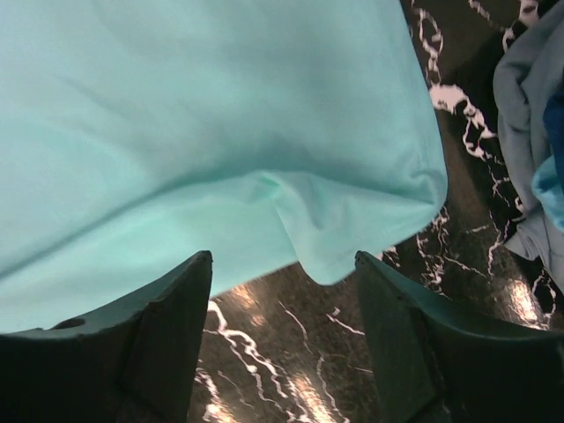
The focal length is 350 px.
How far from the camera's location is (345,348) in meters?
0.273

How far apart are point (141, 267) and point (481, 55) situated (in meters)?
0.265

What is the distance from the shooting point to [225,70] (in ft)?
0.691

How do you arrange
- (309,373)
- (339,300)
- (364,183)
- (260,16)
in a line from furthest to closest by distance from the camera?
(309,373), (339,300), (364,183), (260,16)

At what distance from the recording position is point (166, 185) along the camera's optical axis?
233 millimetres

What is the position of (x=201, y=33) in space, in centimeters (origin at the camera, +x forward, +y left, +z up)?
(20.4, 5.0, 10.9)

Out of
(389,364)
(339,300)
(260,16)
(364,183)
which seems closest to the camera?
(389,364)

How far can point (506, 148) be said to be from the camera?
0.215 m

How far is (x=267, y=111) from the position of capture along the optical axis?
0.217 m

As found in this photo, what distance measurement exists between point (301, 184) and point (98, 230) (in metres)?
0.148

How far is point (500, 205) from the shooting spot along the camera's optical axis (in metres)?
0.234

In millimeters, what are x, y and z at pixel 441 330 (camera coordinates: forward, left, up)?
(68, -31, -23)

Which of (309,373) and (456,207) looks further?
(309,373)

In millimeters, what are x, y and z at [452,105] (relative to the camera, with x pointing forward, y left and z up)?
(215, -105, 69)

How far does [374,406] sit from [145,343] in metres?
0.273

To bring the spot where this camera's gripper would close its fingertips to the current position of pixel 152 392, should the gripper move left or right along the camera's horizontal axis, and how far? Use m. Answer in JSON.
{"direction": "left", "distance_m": 0.031}

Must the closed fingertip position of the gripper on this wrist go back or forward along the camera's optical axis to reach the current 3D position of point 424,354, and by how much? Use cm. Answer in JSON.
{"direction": "back", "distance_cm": 7.3}

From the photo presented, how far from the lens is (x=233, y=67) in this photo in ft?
0.689

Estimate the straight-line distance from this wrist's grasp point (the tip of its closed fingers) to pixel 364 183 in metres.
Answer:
0.102

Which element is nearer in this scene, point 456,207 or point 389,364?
point 389,364

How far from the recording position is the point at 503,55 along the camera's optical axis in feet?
0.672

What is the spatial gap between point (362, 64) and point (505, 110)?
0.289ft

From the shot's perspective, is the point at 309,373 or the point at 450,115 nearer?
the point at 450,115

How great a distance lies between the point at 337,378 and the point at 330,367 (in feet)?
0.041

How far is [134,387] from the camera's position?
74mm

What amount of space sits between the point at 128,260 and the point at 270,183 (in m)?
0.119

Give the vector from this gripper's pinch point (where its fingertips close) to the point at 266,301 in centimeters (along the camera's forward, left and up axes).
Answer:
(11.2, 1.3, -4.6)
